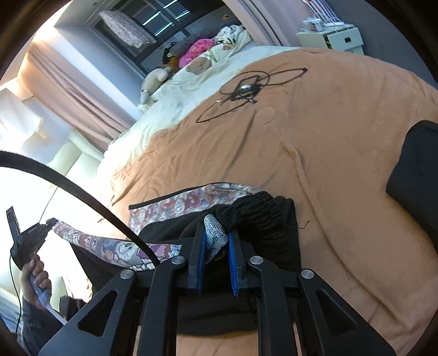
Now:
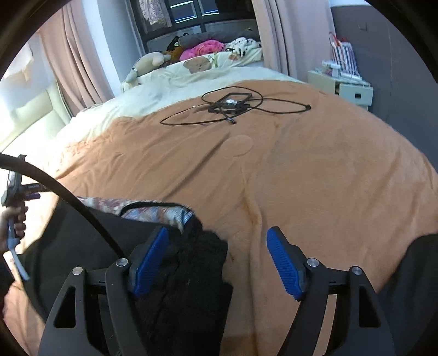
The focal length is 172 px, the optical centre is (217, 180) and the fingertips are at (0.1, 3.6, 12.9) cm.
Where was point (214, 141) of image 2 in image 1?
[247, 118]
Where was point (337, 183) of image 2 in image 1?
[341, 116]
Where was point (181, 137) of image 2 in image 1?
[221, 125]
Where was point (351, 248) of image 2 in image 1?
[363, 153]
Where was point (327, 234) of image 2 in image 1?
[344, 150]
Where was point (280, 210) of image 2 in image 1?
[308, 144]
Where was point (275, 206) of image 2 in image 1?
[304, 143]
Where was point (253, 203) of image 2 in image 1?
[289, 145]
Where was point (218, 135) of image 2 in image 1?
[248, 114]
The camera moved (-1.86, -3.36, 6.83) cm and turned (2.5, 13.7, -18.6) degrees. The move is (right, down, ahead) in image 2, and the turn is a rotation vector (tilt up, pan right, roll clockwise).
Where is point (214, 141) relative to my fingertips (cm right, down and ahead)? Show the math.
Same point in image 1: (247, 118)
Lens distortion: small
Corrected for the turn = (247, 118) rotated by (-2.5, -13.7, 18.6) degrees = (222, 133)
Parallax in x = 222 - 214 = 8 px, too small to triangulate
Estimated depth ~ 30.9 cm
Right of the camera = (x - centre x) * depth / focal length = (214 - 217) * 30.9 / 172 = -0.5 cm
Down from the camera = (y - centre y) * depth / focal length = (141 - 180) * 30.9 / 172 = -7.0 cm
Offset = (right, down, depth) - fingertips = (-0.5, -7.0, 30.9) - (0.1, 3.6, 12.9) = (-0.6, -10.6, 18.0) cm
Between the fingers? no
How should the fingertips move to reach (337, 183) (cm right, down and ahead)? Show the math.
Same point in image 1: (341, 116)
Lens distortion: too large to triangulate
Estimated depth ~ 17.8 cm
Right of the camera ~ 15.2 cm
Down from the camera ~ 0.4 cm
Offset = (right, down, depth) - fingertips = (15.2, 0.4, 17.8) - (0.1, 3.6, 12.9) = (15.1, -3.2, 4.9) cm
Between the fingers? no
